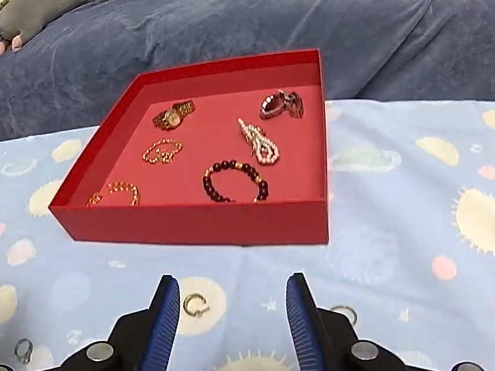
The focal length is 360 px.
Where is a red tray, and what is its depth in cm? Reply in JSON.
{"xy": [173, 212], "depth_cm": 26.5}
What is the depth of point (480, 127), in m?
0.316
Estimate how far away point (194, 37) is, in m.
0.816
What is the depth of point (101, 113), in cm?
99.5
